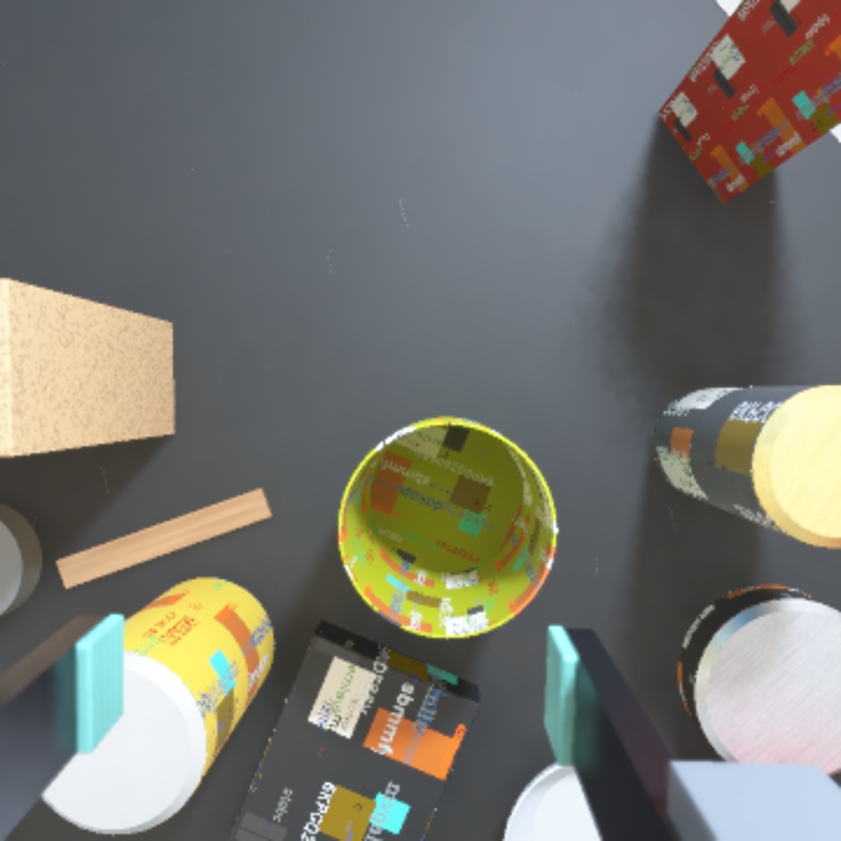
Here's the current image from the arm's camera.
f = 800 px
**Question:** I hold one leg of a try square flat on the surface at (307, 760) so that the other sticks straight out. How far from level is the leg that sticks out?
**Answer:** Around 90 deg.

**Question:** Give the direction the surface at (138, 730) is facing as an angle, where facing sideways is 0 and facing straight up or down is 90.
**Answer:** Around 90 deg.

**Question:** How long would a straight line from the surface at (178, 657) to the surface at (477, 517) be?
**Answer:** Around 16 cm.

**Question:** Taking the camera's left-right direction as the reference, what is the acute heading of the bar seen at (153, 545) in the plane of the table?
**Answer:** Around 20 deg.

